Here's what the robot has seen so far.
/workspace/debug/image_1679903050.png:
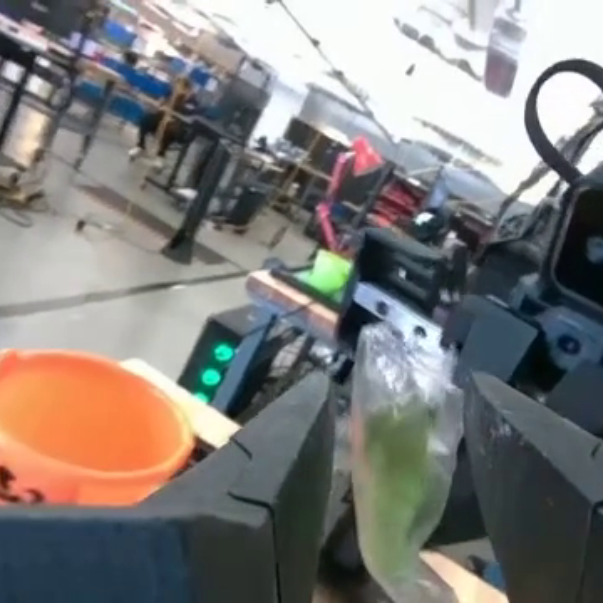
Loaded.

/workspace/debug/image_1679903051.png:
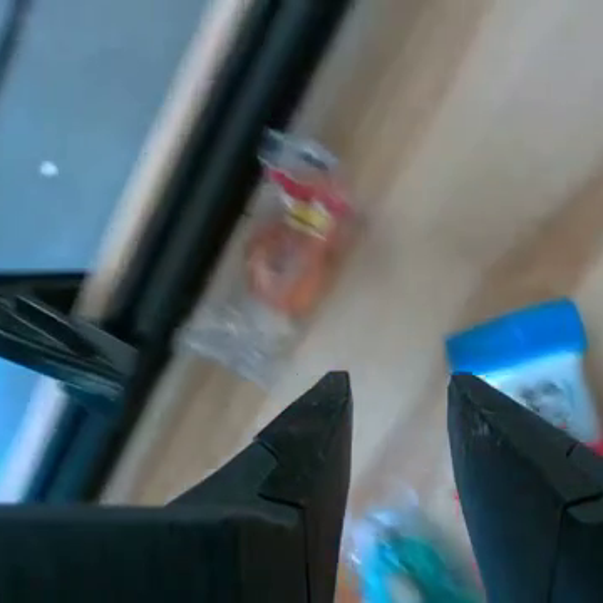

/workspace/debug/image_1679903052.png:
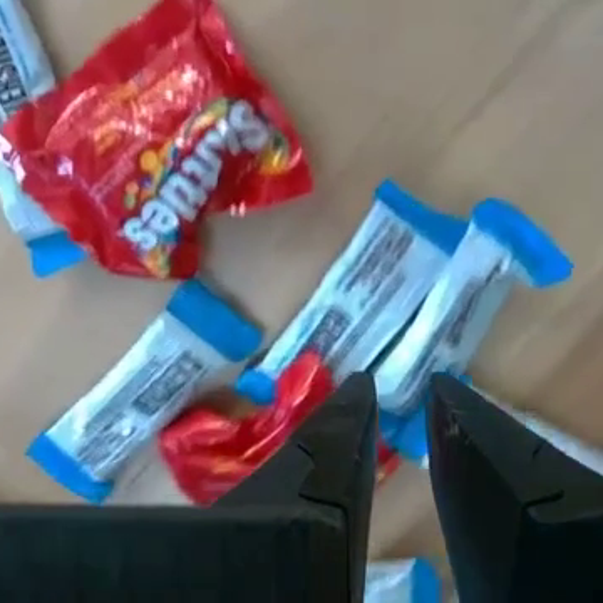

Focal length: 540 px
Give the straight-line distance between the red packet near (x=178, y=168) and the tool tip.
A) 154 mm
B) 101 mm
B

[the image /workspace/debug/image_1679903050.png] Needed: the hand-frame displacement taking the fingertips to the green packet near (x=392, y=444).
left 2 mm, down 10 mm, back 1 mm

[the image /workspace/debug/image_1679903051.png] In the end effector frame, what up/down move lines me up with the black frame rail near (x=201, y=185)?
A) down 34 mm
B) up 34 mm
B

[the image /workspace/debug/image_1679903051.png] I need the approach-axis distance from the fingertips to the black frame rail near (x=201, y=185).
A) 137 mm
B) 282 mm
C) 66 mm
C

